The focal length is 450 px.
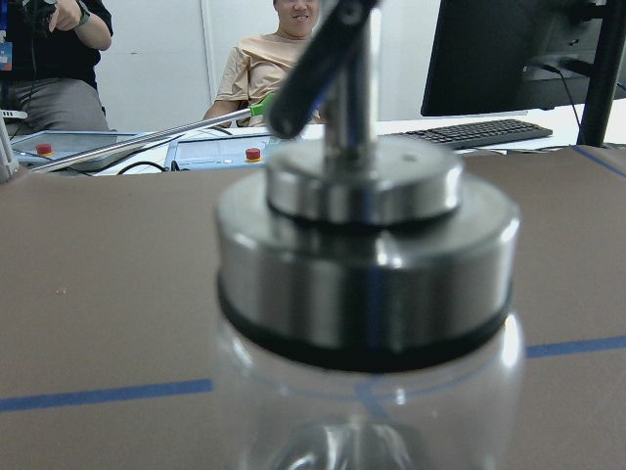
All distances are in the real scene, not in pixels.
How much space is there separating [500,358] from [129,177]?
49.9 cm

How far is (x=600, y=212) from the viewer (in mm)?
478

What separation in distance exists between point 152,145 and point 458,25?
0.687m

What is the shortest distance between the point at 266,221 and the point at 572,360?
20.6 centimetres

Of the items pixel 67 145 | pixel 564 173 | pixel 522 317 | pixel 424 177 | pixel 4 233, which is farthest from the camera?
pixel 67 145

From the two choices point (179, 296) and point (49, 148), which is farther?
point (49, 148)

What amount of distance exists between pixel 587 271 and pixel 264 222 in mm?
285

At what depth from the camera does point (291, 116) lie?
175 millimetres

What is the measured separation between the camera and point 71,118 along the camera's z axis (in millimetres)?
1317

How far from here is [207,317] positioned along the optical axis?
1.053ft

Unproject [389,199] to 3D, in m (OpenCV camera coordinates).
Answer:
(0.038, -0.017, 0.225)

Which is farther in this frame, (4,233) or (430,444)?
(4,233)

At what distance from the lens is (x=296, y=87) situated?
0.564 ft

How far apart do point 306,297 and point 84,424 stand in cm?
13.8

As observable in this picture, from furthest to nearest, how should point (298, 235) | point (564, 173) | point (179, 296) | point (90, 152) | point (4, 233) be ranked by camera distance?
point (90, 152) > point (564, 173) > point (4, 233) > point (179, 296) > point (298, 235)

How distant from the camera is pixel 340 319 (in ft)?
0.725

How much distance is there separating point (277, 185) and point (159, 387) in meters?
0.138

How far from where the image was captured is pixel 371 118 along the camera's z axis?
0.215m

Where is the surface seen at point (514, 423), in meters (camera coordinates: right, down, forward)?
(0.104, 0.099, 0.236)

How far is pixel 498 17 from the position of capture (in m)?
0.687

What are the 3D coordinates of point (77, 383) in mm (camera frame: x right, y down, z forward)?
(-139, 88, 265)

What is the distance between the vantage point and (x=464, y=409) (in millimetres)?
244

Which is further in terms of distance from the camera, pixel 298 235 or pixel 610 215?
pixel 610 215
